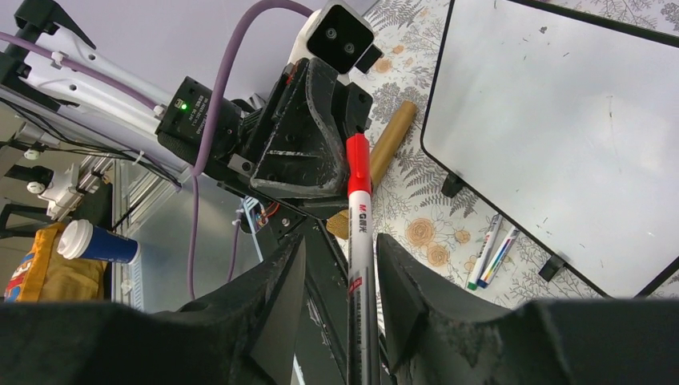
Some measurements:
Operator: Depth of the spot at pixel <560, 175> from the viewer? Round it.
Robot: Roughly 32 centimeters.
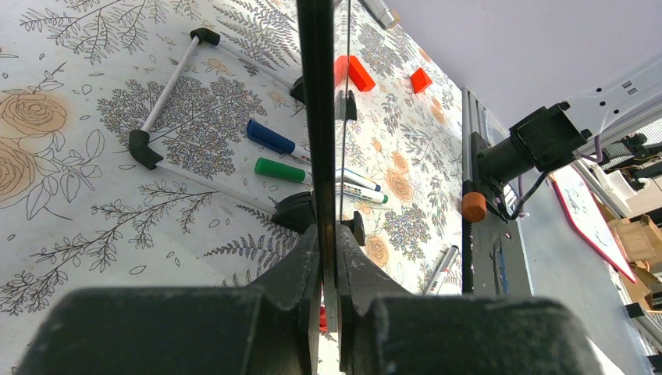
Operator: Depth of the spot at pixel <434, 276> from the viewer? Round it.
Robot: Roughly 32 centimeters.
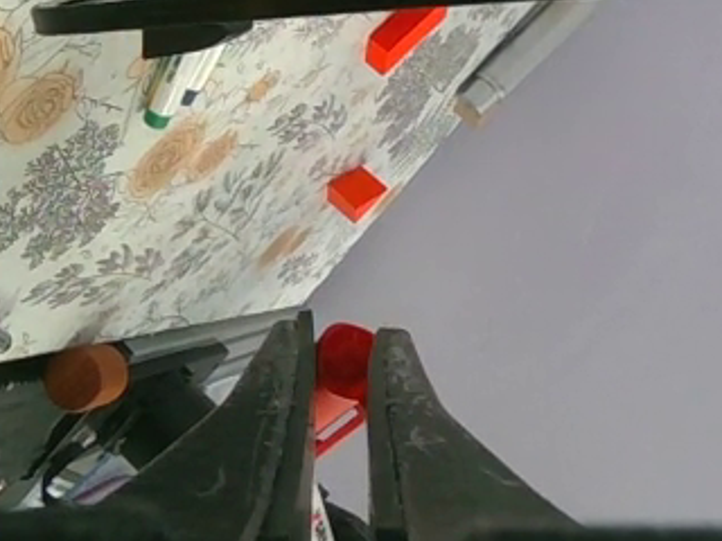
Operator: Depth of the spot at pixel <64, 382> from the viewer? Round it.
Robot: Roughly 45 centimeters.
